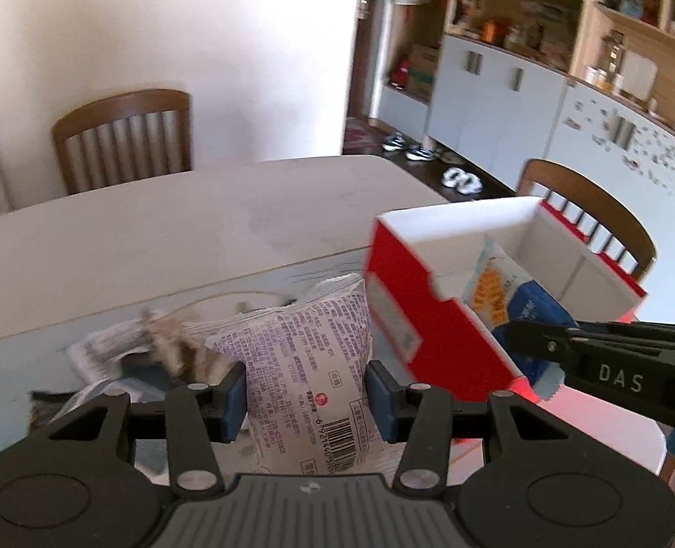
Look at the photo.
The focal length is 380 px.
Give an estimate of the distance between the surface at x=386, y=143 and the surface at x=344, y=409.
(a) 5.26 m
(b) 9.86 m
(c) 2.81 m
(c) 2.81 m

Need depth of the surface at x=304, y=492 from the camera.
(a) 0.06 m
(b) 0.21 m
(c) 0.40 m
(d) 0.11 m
(a) 0.06 m

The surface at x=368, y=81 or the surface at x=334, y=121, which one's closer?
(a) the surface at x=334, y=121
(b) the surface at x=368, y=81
(a) the surface at x=334, y=121

